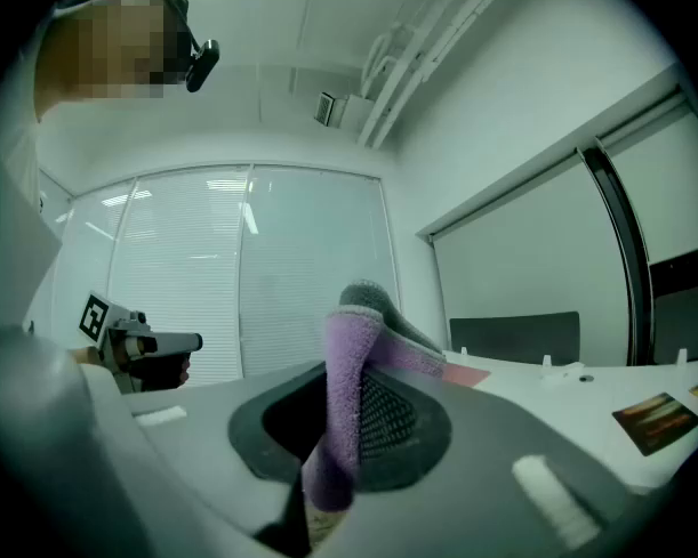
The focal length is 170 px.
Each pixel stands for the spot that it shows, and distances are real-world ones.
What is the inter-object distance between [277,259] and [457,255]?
148.4 cm

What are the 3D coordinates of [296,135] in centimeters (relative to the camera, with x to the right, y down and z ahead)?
(-55.7, -153.5, 148.9)

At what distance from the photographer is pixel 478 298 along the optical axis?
1.171 meters

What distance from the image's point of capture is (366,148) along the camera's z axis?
1.719 metres

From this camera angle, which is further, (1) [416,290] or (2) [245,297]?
(1) [416,290]

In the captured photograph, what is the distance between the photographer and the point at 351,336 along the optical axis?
0.086m

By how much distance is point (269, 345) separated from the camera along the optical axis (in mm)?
1097

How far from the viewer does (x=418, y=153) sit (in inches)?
58.32

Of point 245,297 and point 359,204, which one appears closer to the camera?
point 245,297

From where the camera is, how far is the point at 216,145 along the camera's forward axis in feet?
3.969

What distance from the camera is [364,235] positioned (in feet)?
4.894

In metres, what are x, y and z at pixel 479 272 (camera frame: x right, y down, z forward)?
(1.008, -0.053, 1.159)

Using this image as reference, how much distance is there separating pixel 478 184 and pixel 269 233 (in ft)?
5.177

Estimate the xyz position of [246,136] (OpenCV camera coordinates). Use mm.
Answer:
(-1055, -1473, 1321)

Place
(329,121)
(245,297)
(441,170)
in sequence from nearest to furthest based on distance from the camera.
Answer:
(245,297) < (441,170) < (329,121)

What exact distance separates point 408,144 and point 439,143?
522 mm

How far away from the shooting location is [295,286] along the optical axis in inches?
48.47

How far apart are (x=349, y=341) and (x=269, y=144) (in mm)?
2046

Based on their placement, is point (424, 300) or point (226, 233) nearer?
point (226, 233)

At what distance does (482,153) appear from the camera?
86.6 centimetres

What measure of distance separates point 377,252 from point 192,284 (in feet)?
4.899

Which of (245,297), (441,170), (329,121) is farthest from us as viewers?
(329,121)

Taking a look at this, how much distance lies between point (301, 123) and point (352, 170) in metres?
0.901
